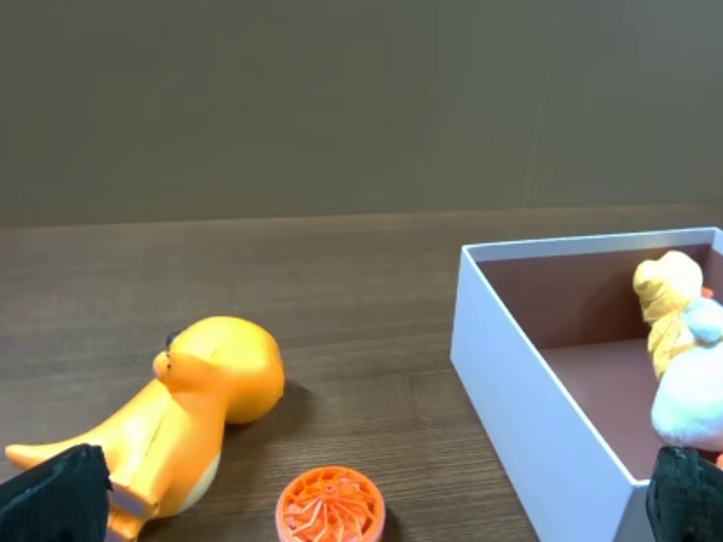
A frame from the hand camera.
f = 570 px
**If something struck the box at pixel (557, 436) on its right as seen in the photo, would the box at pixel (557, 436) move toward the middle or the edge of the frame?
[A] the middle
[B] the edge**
[A] the middle

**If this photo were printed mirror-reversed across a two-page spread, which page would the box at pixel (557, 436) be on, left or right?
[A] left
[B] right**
[A] left

